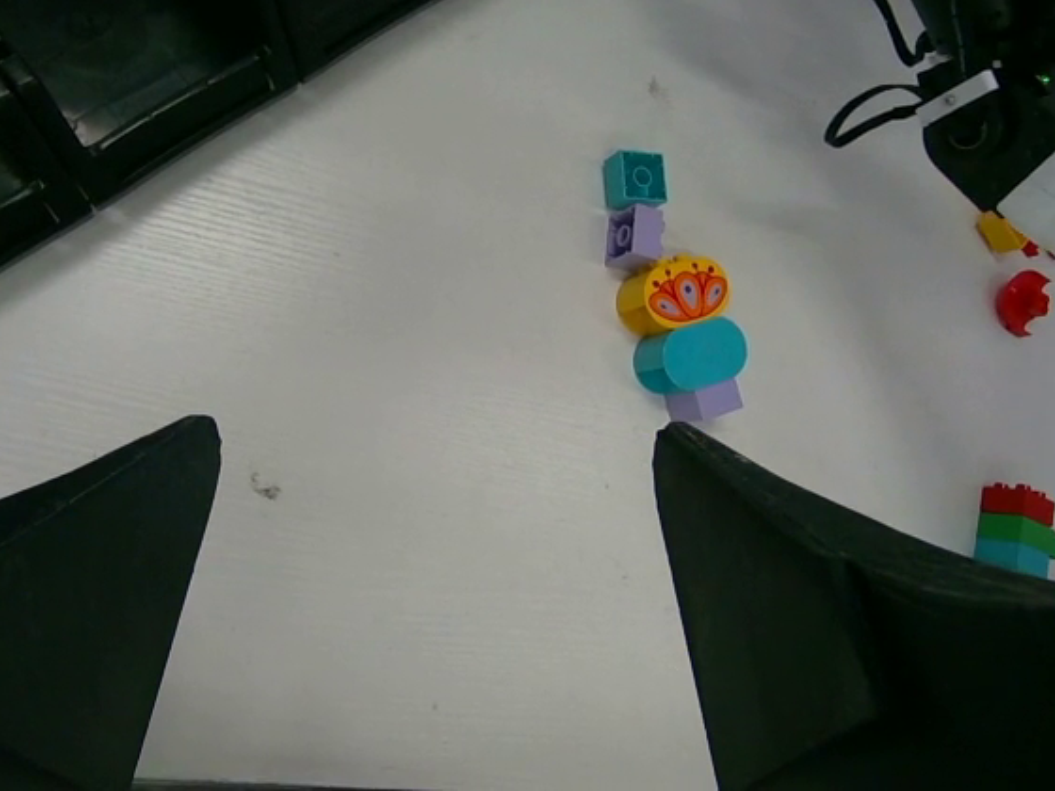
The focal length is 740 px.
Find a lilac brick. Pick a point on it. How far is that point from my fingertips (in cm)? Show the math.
Where the fingertips would meet: pixel (430, 434), depth ≈ 14.9 cm
Lilac brick: pixel (635, 230), depth ≈ 43.2 cm
Ahead = object depth - fingertip depth = 43.2 - 14.9 = 28.3 cm
Right of the fingertips ≈ 11.0 cm
Down from the fingertips ≈ -8.7 cm
Straight-line distance = √(ahead² + right² + down²) = √(28.3² + 11.0² + (-8.7)²) = 31.6 cm
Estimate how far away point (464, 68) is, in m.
0.441
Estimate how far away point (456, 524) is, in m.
0.403
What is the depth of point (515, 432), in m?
0.422
